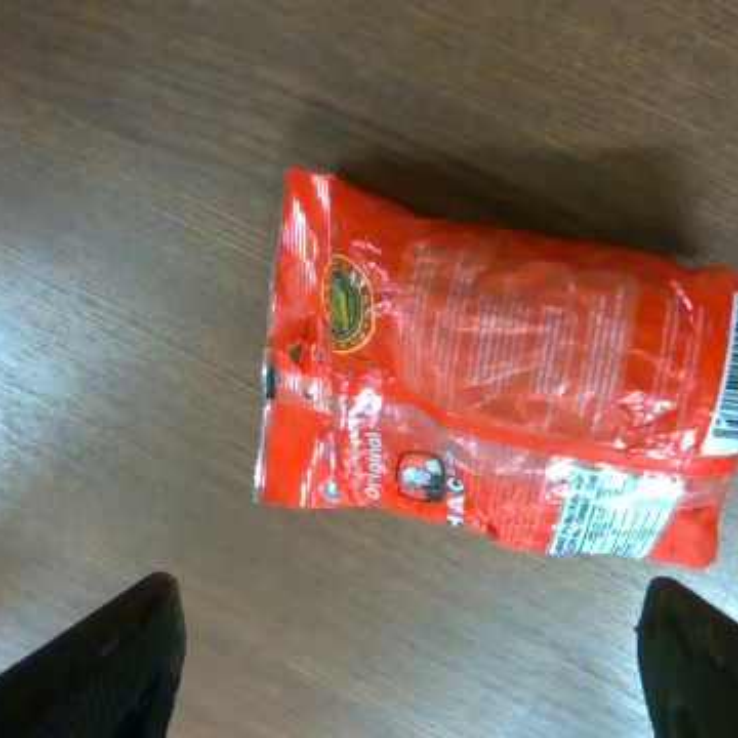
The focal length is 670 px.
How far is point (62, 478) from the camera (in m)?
0.27
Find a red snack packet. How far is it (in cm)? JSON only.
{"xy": [511, 370], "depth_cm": 17.4}
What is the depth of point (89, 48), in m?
0.22
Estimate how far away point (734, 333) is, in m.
0.17
